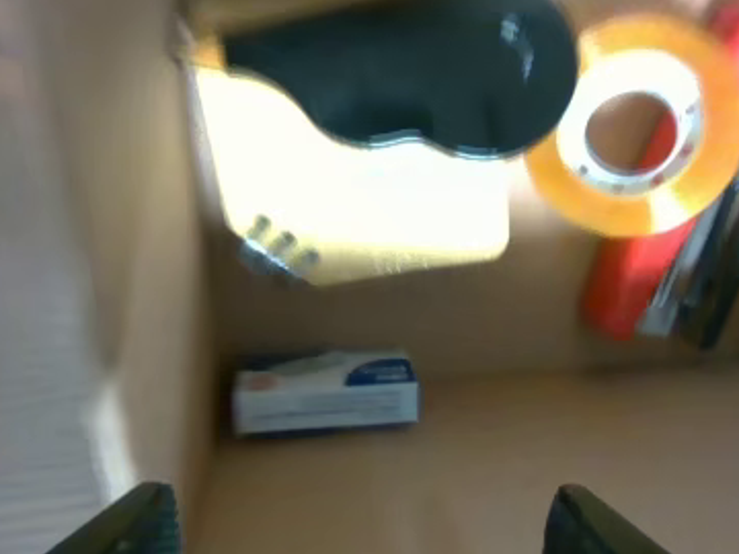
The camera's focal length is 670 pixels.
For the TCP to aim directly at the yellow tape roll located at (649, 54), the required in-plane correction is 7.5 centimetres right and 5.1 centimetres up.
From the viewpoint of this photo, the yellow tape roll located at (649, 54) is 16.8 centimetres away.
